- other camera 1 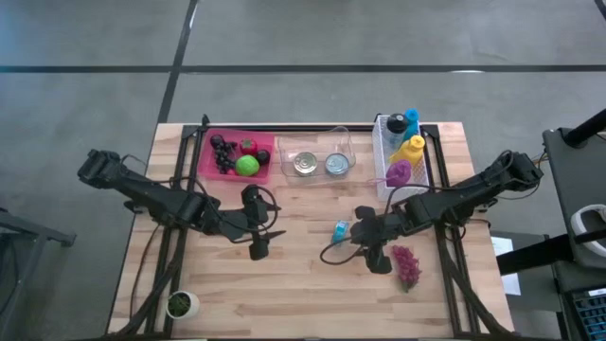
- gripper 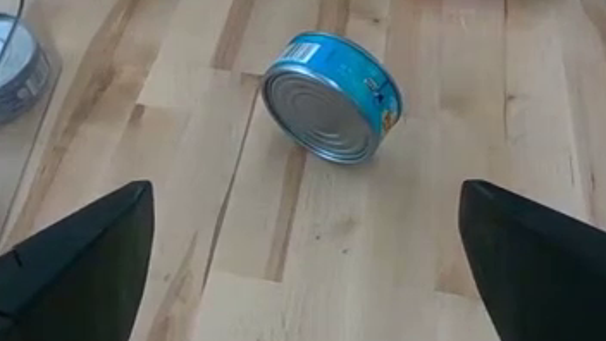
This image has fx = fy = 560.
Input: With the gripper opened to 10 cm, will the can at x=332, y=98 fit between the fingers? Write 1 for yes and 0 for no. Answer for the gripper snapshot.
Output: 1
